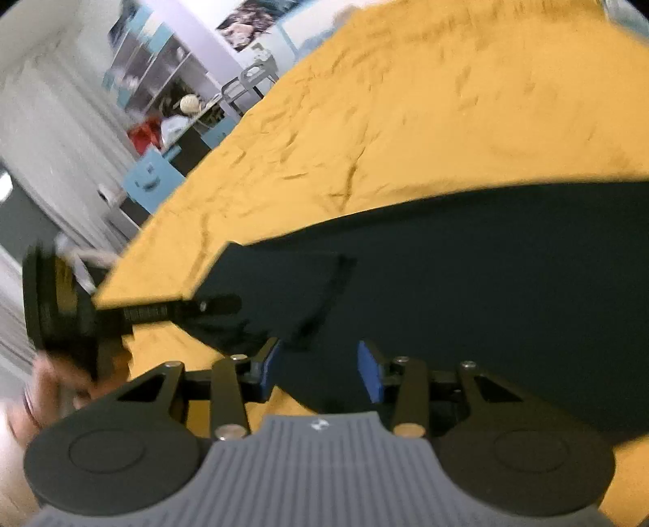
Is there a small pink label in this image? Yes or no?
no
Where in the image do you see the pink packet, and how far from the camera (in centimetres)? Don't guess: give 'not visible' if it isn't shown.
not visible
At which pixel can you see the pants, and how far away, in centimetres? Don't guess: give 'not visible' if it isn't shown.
column 467, row 284, 21.5 cm
